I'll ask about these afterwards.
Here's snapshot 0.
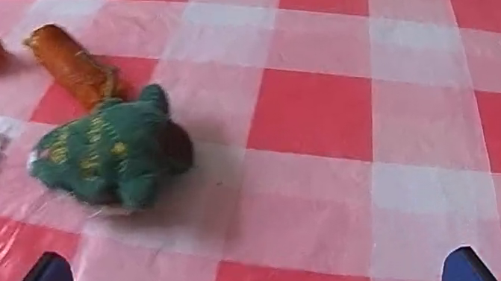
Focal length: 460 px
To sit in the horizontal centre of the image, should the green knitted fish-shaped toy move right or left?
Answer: right
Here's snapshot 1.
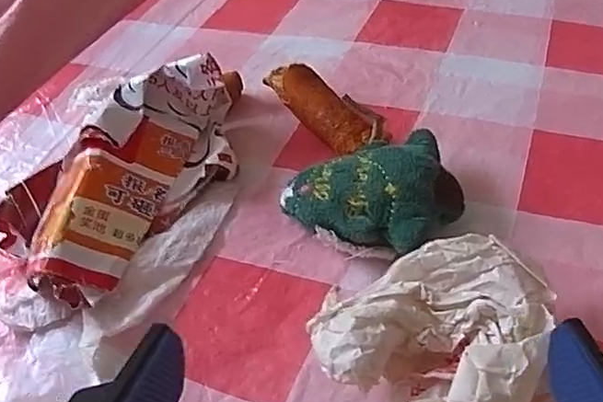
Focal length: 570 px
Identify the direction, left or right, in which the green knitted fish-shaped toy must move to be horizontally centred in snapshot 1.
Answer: left
